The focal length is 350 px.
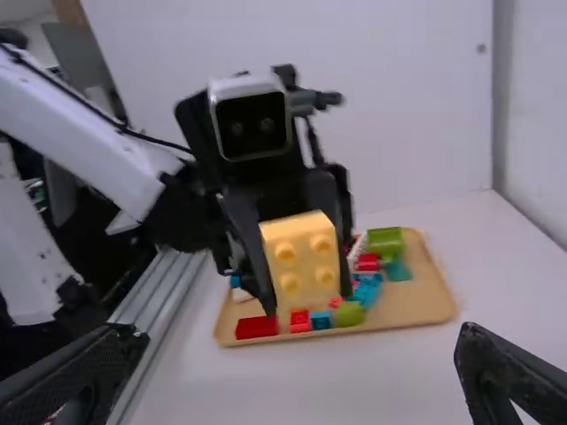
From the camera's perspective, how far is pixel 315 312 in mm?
529

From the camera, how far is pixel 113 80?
0.74 metres

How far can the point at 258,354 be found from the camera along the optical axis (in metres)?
0.52

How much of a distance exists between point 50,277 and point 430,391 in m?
0.45

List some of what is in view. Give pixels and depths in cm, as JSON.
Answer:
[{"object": "tray", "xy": [416, 305], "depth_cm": 52.7}]

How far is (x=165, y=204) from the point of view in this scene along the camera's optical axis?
29.6 cm

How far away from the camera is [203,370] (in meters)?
0.52

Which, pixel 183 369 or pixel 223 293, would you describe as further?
pixel 223 293

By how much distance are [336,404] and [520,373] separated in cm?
40.5

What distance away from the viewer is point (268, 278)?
0.17 metres

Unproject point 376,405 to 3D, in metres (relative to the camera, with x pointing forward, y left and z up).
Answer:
(0.407, -0.109, -0.224)

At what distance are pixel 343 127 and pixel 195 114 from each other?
1.785 feet

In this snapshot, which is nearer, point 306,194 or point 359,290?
point 306,194

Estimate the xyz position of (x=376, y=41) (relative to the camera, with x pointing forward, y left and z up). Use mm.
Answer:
(680, -182, 346)

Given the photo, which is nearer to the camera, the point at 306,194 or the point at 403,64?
the point at 306,194

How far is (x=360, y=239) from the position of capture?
68.3 centimetres

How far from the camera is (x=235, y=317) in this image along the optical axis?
24.12 inches

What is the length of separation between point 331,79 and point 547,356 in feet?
1.93
